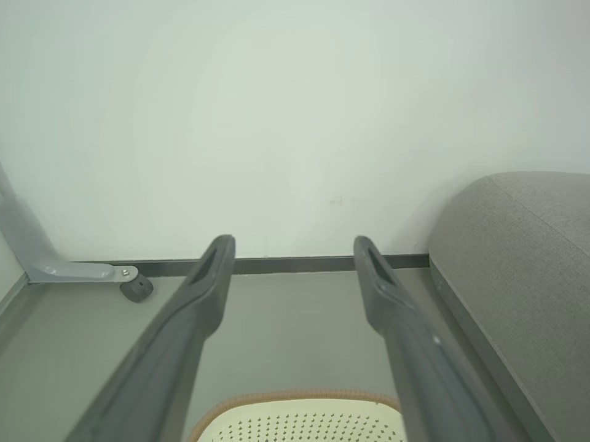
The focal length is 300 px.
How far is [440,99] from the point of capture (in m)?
0.574

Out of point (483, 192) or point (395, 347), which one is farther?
point (483, 192)

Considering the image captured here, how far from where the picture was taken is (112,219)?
611mm

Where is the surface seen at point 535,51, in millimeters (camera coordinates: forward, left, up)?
(544, -446, 315)

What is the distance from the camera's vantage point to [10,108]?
469 mm

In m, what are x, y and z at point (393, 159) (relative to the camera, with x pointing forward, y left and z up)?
(0.633, -0.207, 0.130)

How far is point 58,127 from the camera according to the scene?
0.499 metres

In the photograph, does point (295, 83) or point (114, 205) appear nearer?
point (295, 83)

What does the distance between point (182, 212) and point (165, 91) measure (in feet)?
0.789

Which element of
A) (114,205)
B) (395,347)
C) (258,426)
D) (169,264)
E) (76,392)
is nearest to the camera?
(395,347)

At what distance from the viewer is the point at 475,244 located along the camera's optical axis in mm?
585

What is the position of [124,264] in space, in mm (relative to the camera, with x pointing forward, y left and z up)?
(676, 396, -101)

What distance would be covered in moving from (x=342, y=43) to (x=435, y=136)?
0.885 ft

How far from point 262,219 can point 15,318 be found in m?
0.536

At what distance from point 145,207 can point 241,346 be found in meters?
0.347

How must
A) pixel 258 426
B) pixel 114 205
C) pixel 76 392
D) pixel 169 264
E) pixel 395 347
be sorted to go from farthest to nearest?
pixel 169 264 > pixel 114 205 > pixel 76 392 > pixel 258 426 > pixel 395 347

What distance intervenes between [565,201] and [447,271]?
247 mm

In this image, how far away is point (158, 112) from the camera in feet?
1.684

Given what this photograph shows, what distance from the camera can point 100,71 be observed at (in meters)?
0.465

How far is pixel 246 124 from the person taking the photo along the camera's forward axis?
1.796 ft

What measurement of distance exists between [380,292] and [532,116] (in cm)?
74.2

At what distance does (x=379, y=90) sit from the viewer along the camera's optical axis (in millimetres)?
548

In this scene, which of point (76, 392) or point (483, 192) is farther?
point (483, 192)
